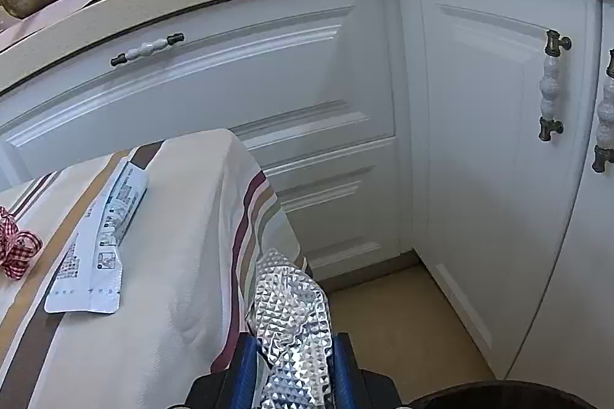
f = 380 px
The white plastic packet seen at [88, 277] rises 2.9 centimetres from the tabletop.
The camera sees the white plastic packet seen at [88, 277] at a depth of 17.7 centimetres.
